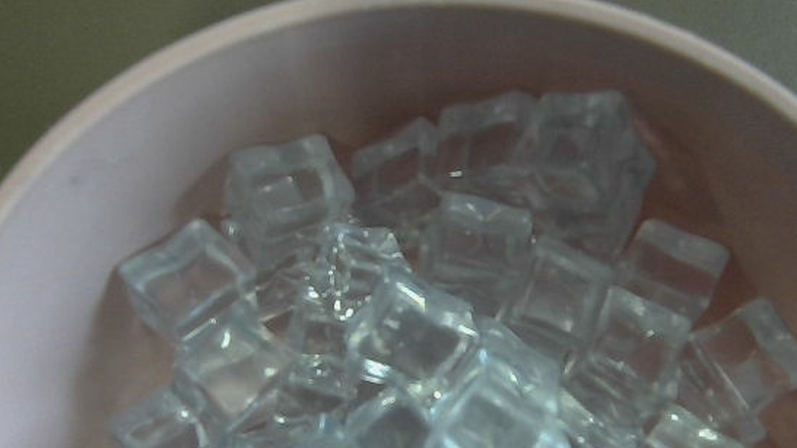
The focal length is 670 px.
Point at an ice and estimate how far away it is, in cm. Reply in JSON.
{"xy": [183, 282], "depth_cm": 16.2}
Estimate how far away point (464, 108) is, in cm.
15.4
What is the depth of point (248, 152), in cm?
15.6
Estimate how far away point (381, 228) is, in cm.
16.5
